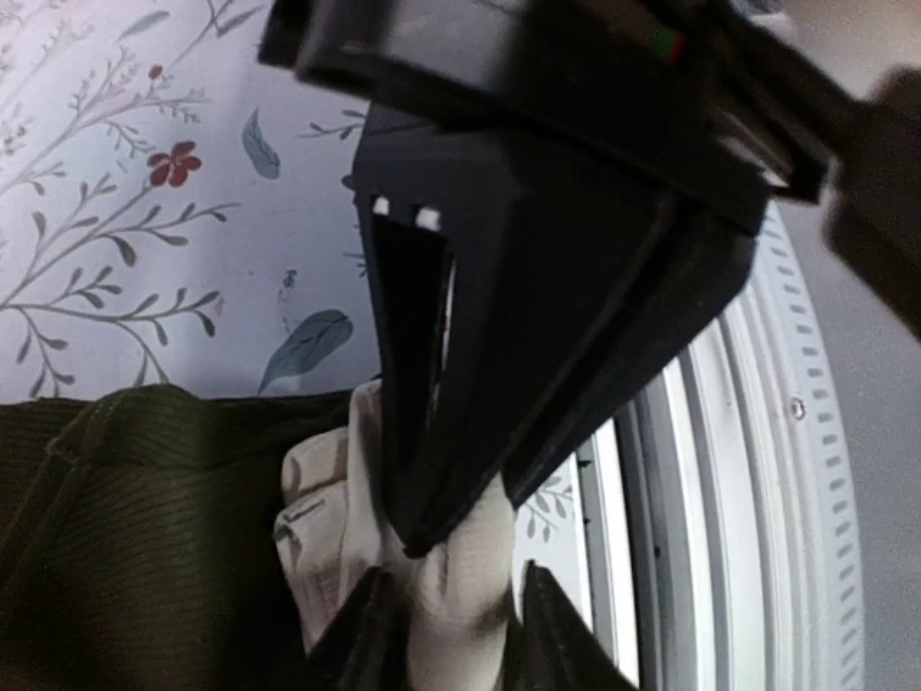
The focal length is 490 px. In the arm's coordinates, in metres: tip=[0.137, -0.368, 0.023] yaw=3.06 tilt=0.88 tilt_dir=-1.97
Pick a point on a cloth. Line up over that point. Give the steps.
Cloth: pixel (334, 533)
Where the gripper would land: (458, 587)
Offset right in the picture ≈ -0.025 m
Offset up in the picture ≈ 0.011 m
Picture right, in the arm's axes = (cos(yaw), sin(yaw)) = (cos(3.06), sin(3.06)) = (-0.997, 0.082)
Picture up, in the arm's axes = (-sin(yaw), cos(yaw)) = (-0.082, -0.997)
Move = offset right · picture right + offset up · picture up = -0.025 · (-0.997, 0.082) + 0.011 · (-0.082, -0.997) = (0.024, -0.013) m
New position = tip + move = (0.137, -0.368) + (0.024, -0.013) = (0.161, -0.381) m
Distance to move = √(0.024² + (-0.013)²) = 0.027 m
Lined up to begin with (within 0.02 m)? 0.027 ≥ 0.02, so no
